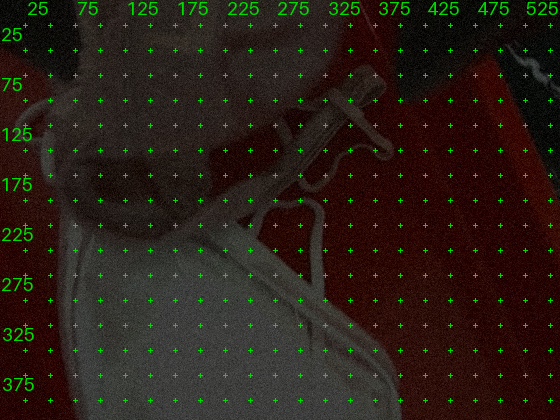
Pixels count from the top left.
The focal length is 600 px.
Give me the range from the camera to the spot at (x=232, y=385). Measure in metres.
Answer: It's 0.309 m away.
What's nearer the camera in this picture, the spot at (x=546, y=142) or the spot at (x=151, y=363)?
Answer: Should be the spot at (x=151, y=363).
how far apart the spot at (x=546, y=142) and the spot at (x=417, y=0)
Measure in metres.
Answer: approx 0.272 m
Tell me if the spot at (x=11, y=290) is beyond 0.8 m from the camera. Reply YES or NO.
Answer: NO
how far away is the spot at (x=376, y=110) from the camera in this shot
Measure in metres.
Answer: Depth: 0.348 m.
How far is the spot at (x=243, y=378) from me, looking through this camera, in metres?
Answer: About 0.312 m from the camera.
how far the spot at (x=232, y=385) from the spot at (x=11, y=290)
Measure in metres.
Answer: 0.133 m
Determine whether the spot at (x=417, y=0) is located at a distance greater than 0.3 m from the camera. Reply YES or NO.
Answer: NO
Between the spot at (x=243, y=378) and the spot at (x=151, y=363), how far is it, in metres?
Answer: ~0.048 m
